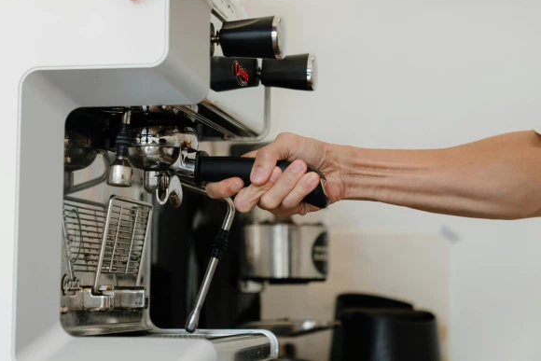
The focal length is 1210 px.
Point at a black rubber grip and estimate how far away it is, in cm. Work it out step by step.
Position in the image: (243, 173)
Endpoints: (195, 163), (325, 192)
Span in the image = √((325 − 195)² + (192 − 163)²) = 133 px
Actual span ≈ 12.0 cm
Depth = focal length × actual span / span in the image = 1210 × 12.0 / 133 = 109.2 cm
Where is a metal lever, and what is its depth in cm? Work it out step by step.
Position in the image: (212, 266)
Endpoints: (189, 332), (233, 202)
Span in the image = √((233 − 189)² + (332 − 202)²) = 137 px
Actual span ≈ 14.0 cm
Depth = focal length × actual span / span in the image = 1210 × 14.0 / 137 = 123.6 cm
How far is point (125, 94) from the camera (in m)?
1.018
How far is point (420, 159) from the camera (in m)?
1.319
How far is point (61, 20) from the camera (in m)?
0.972
